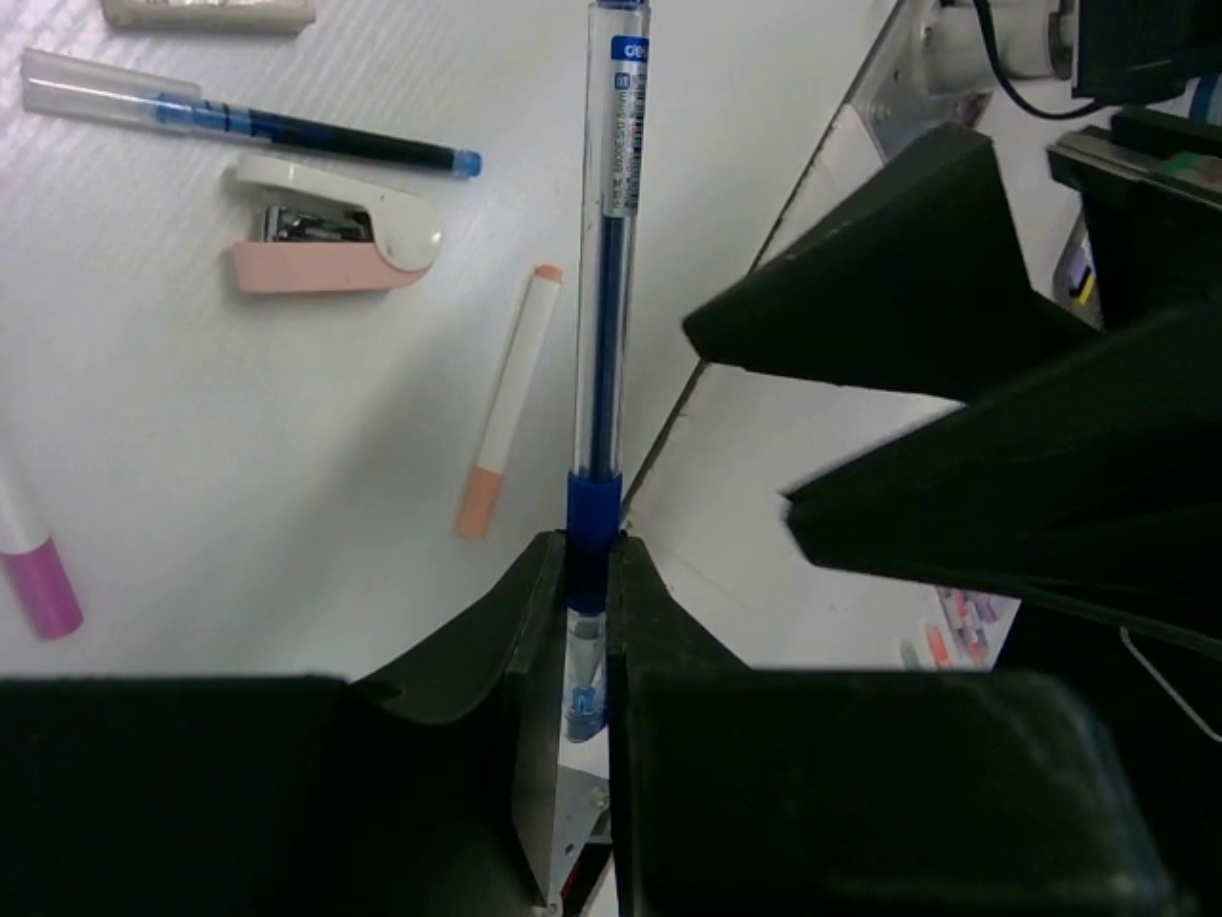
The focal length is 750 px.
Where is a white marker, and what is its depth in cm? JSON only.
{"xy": [482, 495], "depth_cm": 32.7}
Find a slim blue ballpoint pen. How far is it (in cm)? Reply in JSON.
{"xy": [617, 65], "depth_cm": 10.9}
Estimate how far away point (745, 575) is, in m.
0.470
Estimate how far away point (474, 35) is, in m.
0.286
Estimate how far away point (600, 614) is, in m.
0.148
